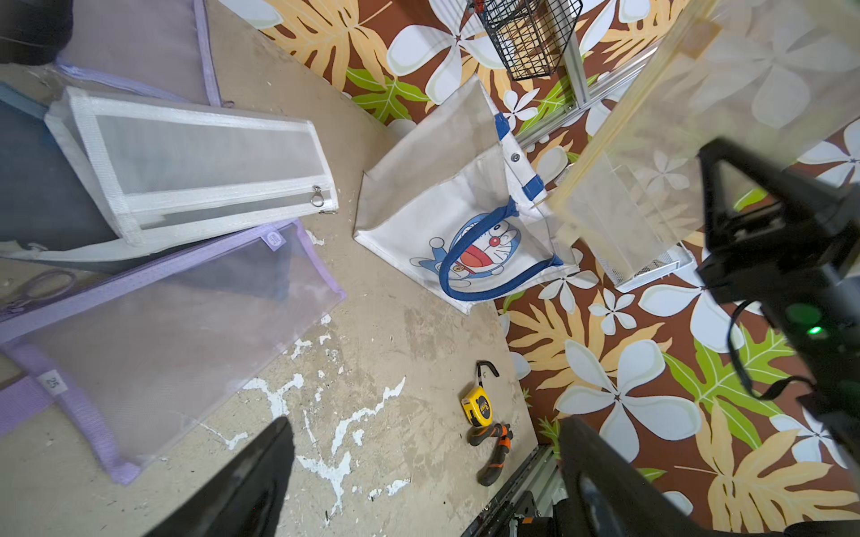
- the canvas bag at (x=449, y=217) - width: 30.8 centimeters
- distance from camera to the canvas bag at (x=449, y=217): 42.3 centimeters
